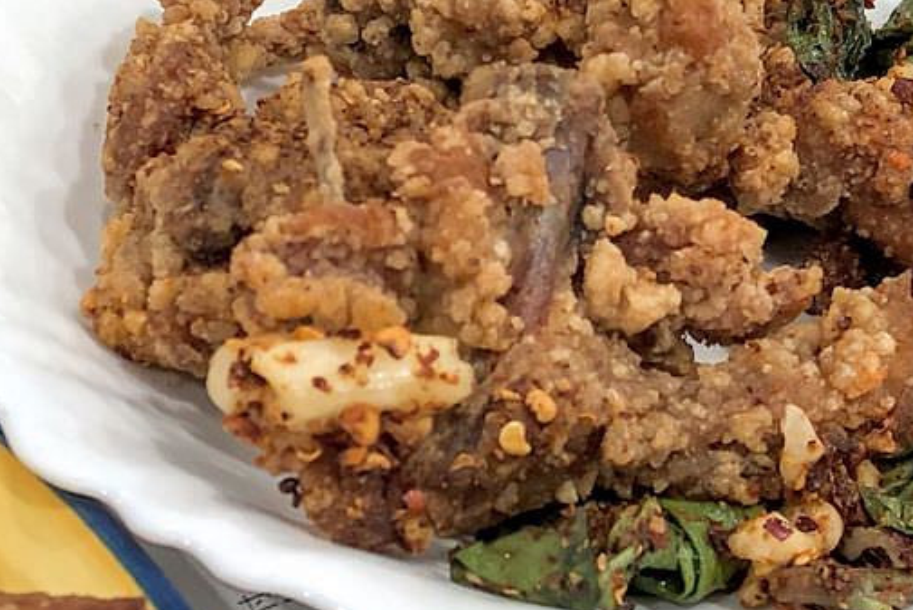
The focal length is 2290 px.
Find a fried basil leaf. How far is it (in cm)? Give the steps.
Location: (608, 556)
Edges: (452, 571), (756, 513)
Size in the image = √((756 − 452)² + (571 − 513)²) = 309 px
True size ≈ 4.1 cm
Distance = focal length × true size ÷ size in the image = 2290 × 4.1 ÷ 309 = 30.4 cm
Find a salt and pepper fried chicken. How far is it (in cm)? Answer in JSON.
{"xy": [608, 207], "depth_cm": 31.8}
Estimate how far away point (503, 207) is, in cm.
30.6
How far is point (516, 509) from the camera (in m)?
0.305
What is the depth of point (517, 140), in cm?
31.4
